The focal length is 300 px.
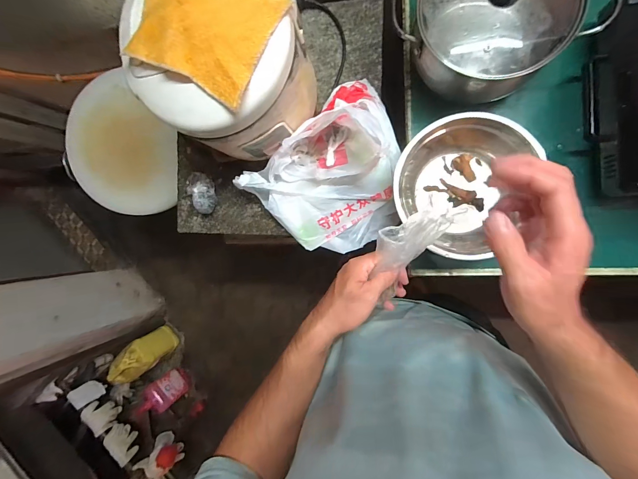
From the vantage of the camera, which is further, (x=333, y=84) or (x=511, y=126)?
(x=333, y=84)

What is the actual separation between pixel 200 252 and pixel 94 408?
735 mm

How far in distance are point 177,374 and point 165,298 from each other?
39.0 cm

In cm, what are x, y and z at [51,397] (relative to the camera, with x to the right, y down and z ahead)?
(-106.0, 62.5, 118.0)

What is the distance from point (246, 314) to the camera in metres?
1.512

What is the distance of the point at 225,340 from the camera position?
152.8 cm

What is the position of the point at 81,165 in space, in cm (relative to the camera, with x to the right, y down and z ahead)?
(-62.9, -19.5, 78.9)

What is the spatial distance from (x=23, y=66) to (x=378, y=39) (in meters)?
1.094

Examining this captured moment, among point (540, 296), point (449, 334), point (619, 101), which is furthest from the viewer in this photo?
point (619, 101)

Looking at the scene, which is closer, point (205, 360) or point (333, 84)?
point (333, 84)

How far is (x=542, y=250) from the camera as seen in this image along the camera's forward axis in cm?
23.5

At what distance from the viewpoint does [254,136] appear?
48.0 cm

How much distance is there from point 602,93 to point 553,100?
88 mm

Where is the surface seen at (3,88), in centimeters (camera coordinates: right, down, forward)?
(-100.0, -47.8, 94.4)

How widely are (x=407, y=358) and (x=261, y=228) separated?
415mm

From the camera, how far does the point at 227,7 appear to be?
368 mm

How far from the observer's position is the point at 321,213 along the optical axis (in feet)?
1.907

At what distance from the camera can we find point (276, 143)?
1.747 ft

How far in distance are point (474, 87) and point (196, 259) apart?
4.482 ft

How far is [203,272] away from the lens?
149.8cm

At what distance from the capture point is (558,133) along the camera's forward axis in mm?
560

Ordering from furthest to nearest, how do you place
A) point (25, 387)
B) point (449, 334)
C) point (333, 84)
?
point (25, 387) → point (333, 84) → point (449, 334)
